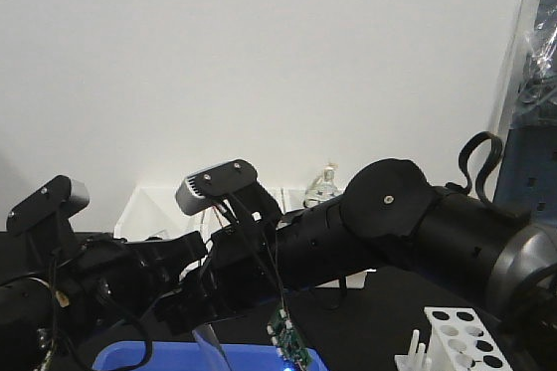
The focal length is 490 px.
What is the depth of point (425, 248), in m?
0.283
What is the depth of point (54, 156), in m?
1.035
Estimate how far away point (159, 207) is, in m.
1.063
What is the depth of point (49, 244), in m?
0.363
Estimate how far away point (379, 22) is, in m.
0.918
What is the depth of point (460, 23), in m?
0.916
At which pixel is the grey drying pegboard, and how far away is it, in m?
(533, 134), 0.965 m
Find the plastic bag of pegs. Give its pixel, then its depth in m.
(538, 105), 0.872 m
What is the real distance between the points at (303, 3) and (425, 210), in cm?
72.1
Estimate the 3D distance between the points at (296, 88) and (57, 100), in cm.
48.3
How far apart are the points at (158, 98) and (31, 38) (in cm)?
26.4
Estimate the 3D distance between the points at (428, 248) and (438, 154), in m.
0.818
